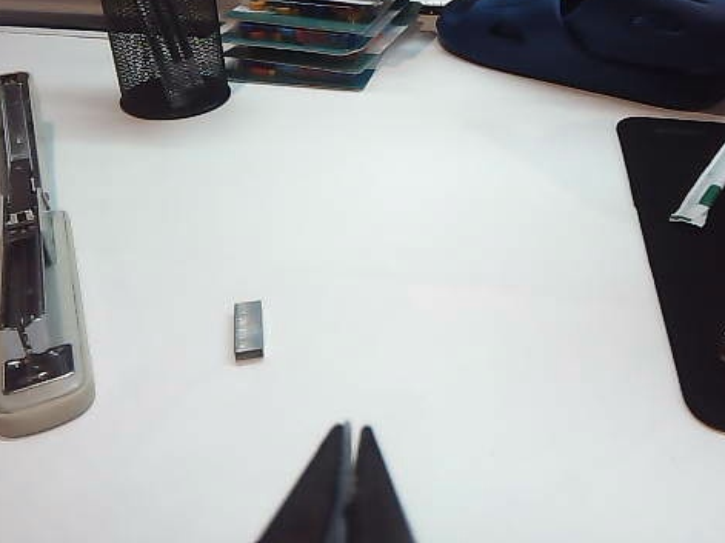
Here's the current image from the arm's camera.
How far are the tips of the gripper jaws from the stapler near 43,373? Around 25 centimeters
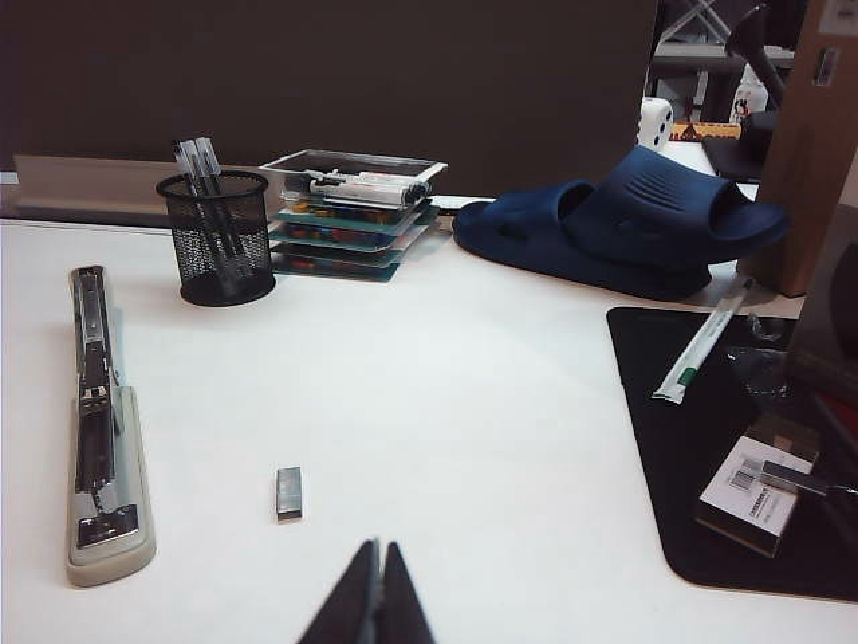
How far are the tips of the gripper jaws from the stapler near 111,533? Around 25 centimeters
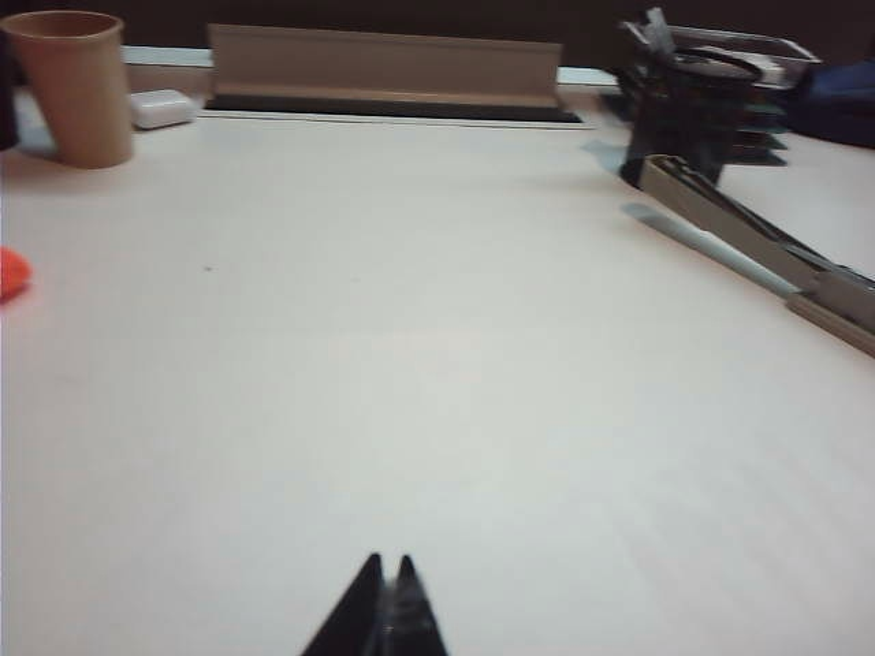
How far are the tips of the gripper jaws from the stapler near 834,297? Around 37 centimeters
